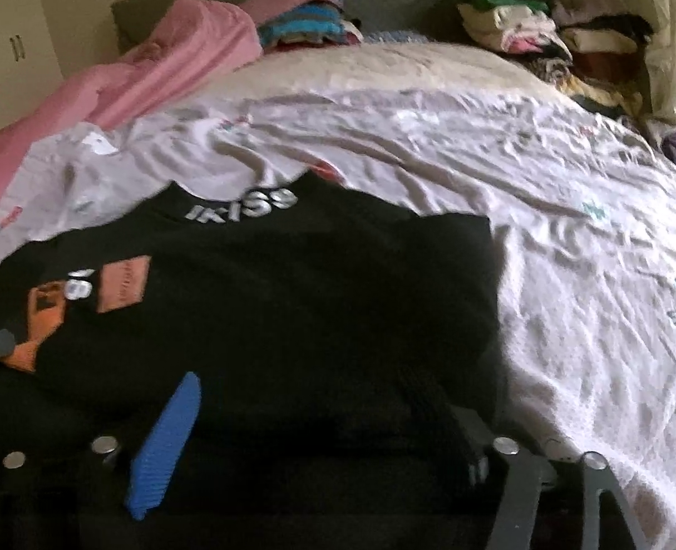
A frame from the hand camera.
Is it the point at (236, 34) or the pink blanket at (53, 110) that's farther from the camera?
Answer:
That's the point at (236, 34).
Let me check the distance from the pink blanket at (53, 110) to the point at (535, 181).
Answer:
I'd say 0.910 metres.
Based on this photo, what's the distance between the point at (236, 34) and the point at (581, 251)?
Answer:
I get 1.362 metres.
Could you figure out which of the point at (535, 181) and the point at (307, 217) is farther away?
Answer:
The point at (535, 181), it's more distant.
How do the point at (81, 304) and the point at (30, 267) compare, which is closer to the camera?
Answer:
The point at (81, 304) is the nearer one.
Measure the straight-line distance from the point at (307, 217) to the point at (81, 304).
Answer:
Around 0.183 metres.
